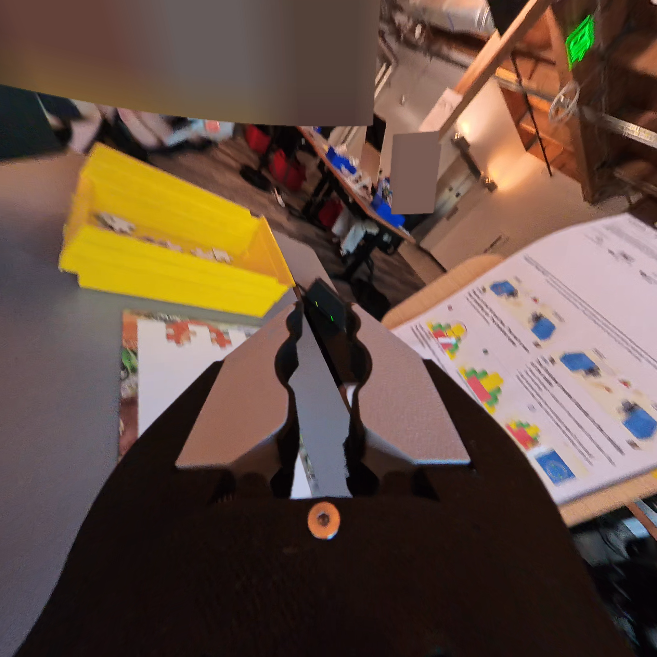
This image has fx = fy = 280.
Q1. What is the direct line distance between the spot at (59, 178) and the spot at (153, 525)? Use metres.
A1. Looks like 0.644 metres.

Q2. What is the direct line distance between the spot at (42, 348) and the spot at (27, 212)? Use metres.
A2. Looks like 0.237 metres.

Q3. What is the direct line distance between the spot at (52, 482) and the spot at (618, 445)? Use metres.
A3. Looks like 0.545 metres.

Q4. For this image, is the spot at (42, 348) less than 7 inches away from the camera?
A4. no

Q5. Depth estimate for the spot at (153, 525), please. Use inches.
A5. Roughly 2.1 inches.

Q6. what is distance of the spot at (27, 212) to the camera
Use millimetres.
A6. 381 millimetres.

